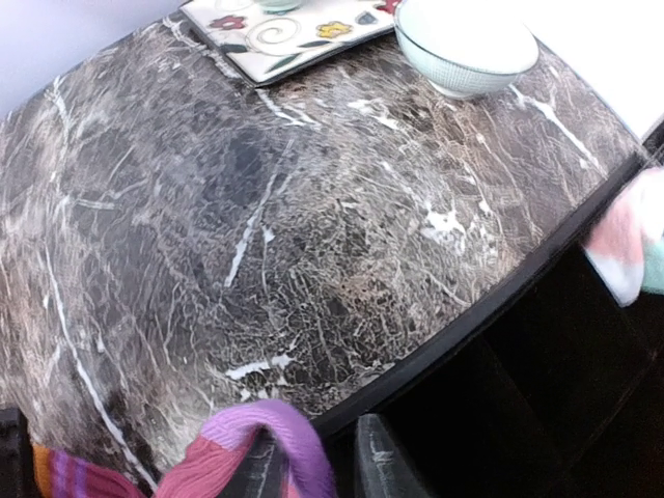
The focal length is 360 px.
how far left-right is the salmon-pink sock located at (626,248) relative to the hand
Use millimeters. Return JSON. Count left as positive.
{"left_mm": -148}
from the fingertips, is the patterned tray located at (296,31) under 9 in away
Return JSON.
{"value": false}
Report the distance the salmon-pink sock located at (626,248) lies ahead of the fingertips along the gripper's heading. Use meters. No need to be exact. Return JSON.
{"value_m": 0.06}
